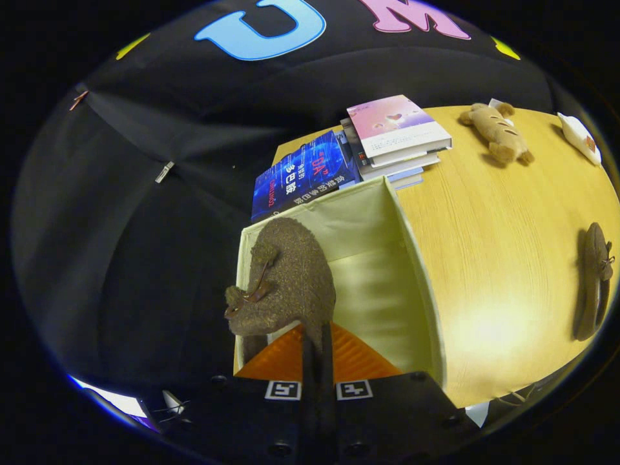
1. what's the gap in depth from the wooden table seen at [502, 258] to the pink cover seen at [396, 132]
Around 3.9 inches deeper.
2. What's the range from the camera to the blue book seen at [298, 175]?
It's 17.7 inches away.
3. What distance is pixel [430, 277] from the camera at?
It's 11.0 inches away.
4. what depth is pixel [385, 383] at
Its depth is about 2.4 inches.
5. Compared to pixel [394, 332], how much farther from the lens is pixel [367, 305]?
Just about 1.7 inches.
